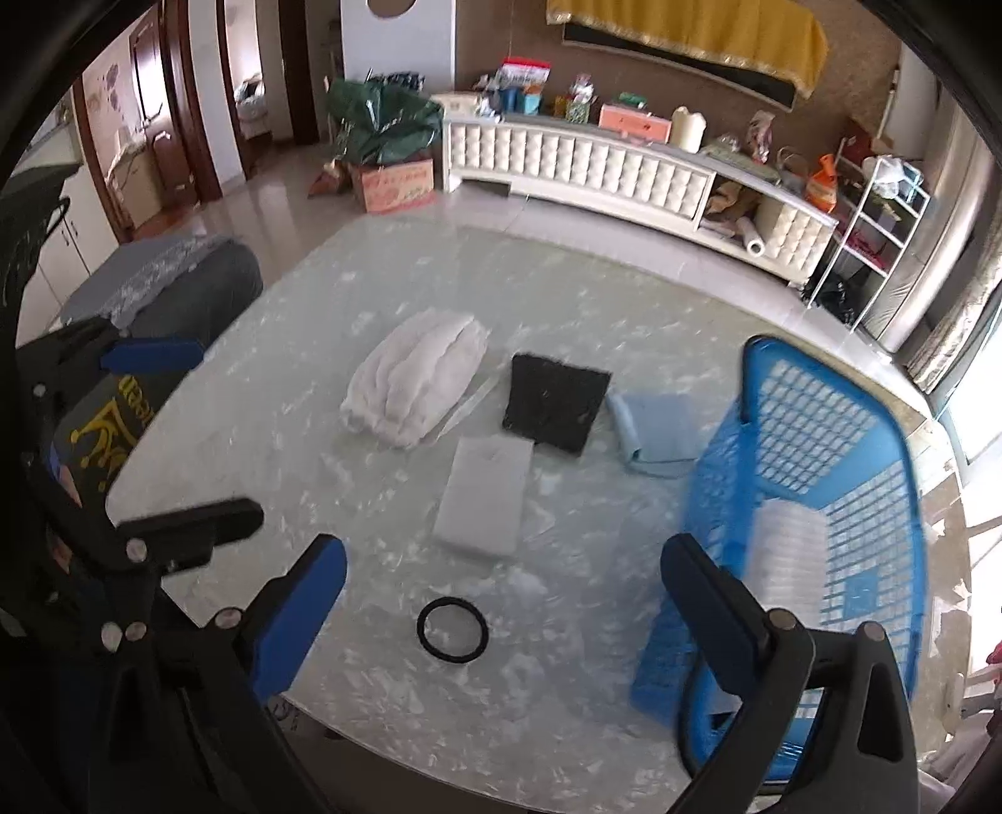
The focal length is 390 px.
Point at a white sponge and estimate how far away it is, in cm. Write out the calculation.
Location: (486, 501)
Endpoints: (446, 484), (524, 500)
Size in pixels = √((524 - 446)² + (500 - 484)²) = 80 px
True size ≈ 5.6 cm
Depth = focal length × true size / size in pixels = 390 × 5.6 / 80 = 27.3 cm
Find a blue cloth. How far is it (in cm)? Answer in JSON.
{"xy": [655, 436], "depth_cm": 30.9}
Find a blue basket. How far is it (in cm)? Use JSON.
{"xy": [833, 476], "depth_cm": 23.1}
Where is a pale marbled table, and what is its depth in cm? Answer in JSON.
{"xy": [263, 401], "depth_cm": 31.9}
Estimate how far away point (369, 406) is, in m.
0.295
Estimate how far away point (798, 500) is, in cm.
26.8
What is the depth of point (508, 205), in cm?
138.9
